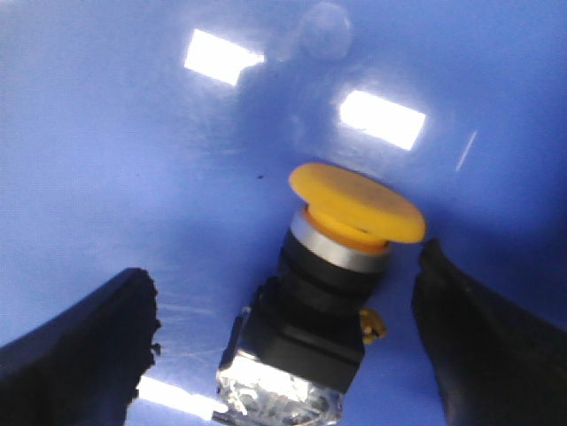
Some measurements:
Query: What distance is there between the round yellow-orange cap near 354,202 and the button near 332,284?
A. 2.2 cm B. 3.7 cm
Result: A.
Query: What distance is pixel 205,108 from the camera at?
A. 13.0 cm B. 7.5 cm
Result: A.
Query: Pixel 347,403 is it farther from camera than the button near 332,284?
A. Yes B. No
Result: A.
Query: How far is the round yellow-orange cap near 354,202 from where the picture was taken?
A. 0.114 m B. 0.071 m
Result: A.
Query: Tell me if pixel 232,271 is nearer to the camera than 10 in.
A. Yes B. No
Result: A.
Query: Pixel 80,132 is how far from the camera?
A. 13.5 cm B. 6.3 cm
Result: A.
